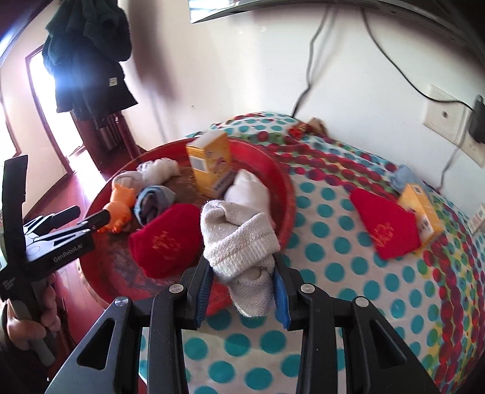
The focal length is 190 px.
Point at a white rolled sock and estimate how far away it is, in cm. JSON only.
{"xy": [239, 242], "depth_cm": 9.7}
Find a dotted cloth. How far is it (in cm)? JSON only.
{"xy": [333, 273], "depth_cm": 17.7}
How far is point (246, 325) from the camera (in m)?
0.152
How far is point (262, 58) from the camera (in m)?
0.352
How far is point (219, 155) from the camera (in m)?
0.243
